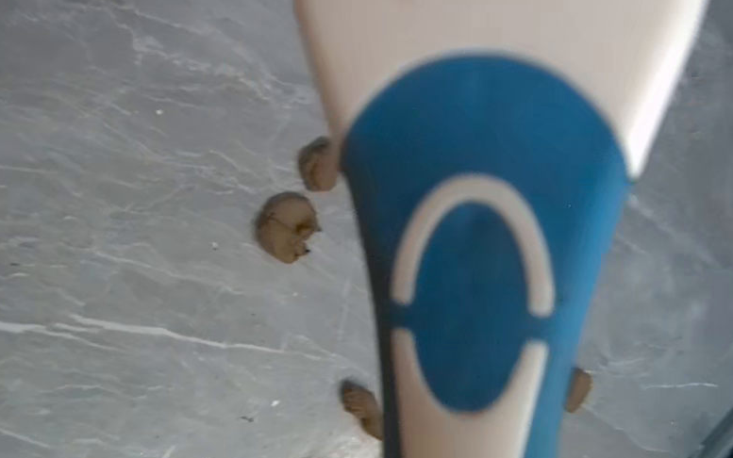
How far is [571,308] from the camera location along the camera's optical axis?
0.174ft

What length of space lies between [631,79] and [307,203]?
0.26m

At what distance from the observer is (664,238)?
469 mm

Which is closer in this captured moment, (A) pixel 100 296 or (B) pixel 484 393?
(B) pixel 484 393

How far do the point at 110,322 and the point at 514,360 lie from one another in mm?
231

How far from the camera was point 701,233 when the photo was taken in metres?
0.50

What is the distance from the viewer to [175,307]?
0.27 m

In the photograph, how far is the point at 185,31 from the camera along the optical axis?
0.28 metres

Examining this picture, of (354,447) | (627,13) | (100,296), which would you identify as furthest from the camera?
(354,447)

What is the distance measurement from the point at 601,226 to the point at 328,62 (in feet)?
0.09

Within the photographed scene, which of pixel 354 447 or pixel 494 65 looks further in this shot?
pixel 354 447

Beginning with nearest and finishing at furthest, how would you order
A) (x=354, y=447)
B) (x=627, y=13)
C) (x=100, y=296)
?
1. (x=627, y=13)
2. (x=100, y=296)
3. (x=354, y=447)

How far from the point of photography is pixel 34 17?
0.26 meters

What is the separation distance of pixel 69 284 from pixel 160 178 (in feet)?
0.17

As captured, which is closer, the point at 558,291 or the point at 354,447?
the point at 558,291

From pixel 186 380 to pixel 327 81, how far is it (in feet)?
0.77

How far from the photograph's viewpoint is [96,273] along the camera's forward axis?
0.26 metres

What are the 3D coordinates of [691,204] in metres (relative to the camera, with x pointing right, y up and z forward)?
(0.267, 0.018, 0.494)

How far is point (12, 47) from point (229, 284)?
0.11 metres

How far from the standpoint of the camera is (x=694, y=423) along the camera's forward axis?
48.0 centimetres

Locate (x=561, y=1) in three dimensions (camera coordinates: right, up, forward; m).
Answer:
(0.015, 0.016, 0.049)

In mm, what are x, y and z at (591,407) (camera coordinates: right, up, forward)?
(155, -115, 408)

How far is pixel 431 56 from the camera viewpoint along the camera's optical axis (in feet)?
0.17
